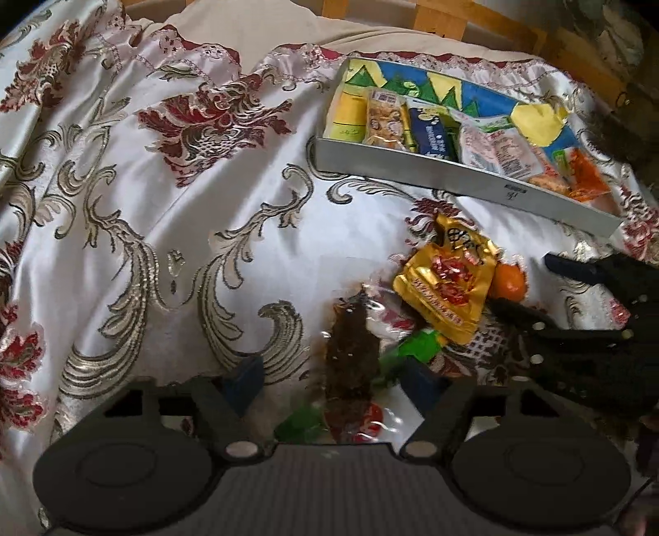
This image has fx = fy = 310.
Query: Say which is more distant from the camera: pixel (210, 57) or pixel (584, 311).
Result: pixel (210, 57)
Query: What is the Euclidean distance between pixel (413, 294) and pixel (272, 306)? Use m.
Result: 0.085
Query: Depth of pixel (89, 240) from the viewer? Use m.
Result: 0.150
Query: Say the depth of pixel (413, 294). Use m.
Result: 0.181
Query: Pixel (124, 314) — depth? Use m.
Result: 0.127
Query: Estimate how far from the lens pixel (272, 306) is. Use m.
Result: 0.175
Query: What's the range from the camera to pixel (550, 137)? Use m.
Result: 0.338
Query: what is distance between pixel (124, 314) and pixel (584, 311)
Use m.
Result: 0.351
